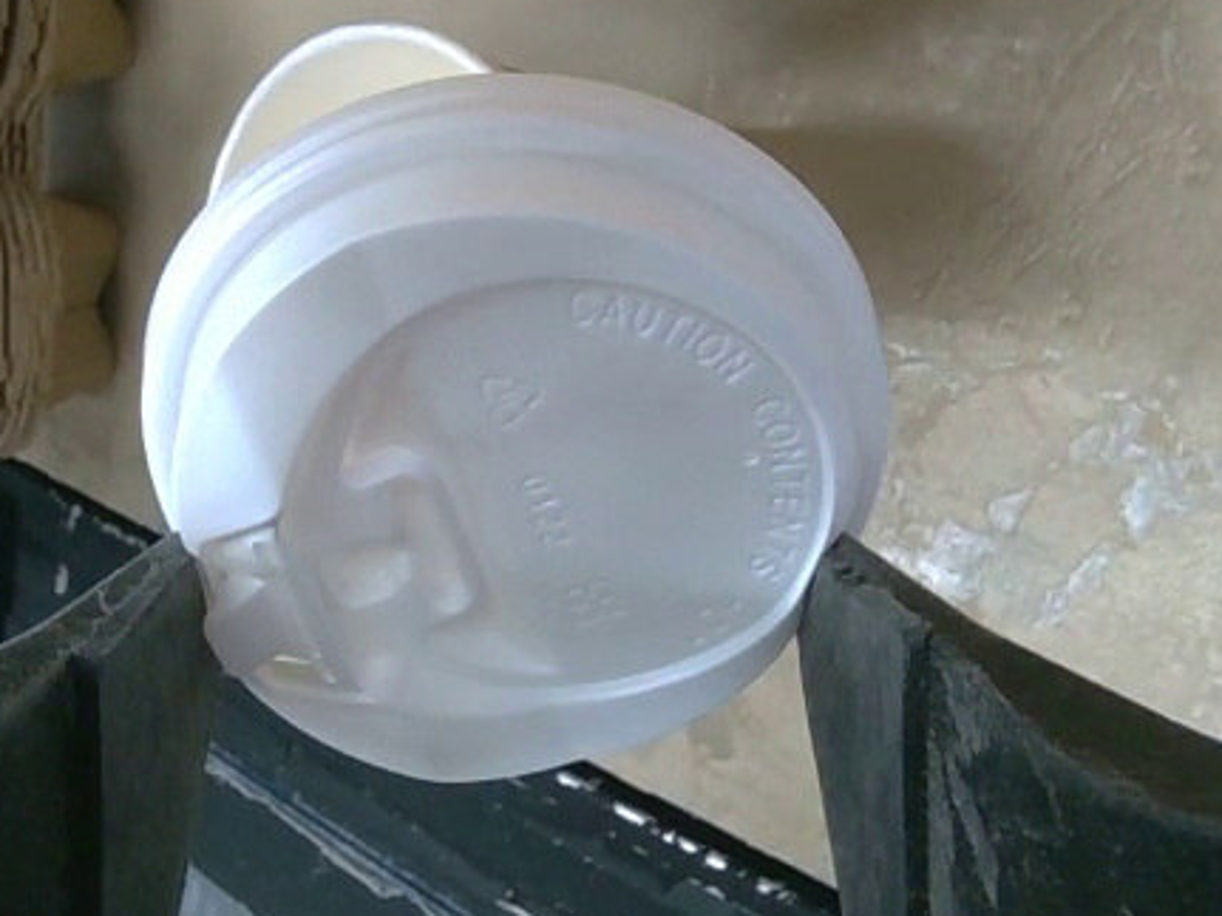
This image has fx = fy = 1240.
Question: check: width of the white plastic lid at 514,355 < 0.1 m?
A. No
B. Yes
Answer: B. Yes

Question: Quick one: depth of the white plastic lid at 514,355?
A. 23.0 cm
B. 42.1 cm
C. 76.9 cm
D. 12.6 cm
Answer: D. 12.6 cm

